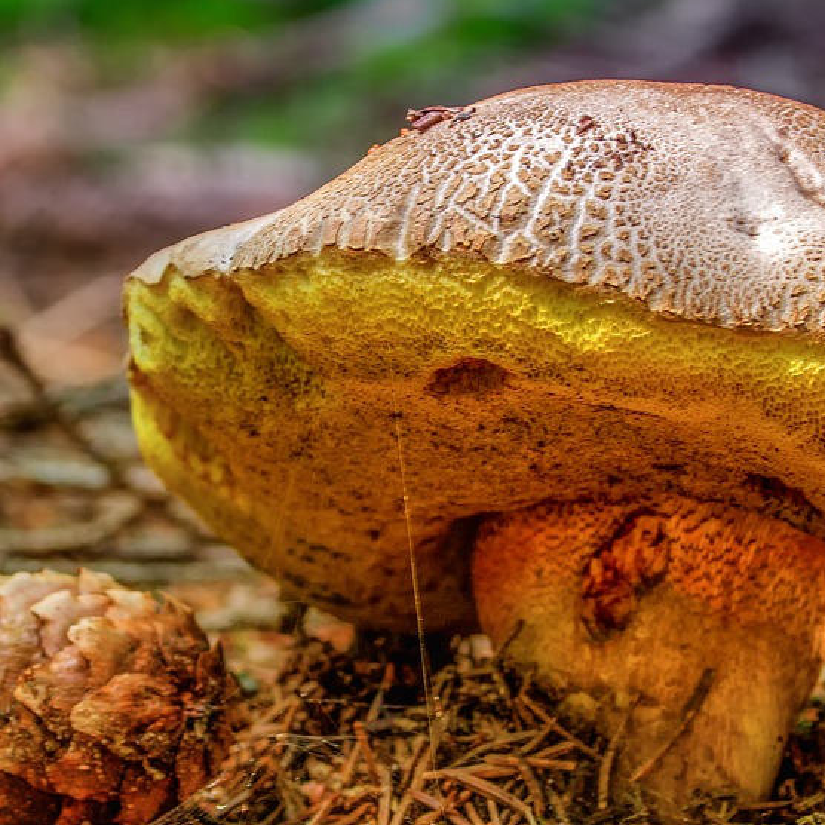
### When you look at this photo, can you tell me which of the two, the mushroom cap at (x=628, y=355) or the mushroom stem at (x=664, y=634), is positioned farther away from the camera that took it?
The mushroom stem is further away.

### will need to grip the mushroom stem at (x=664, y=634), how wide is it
That'd be about 1.9 in.

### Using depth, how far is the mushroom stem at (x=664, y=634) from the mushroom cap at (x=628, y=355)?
The distance is about 2.1 in.

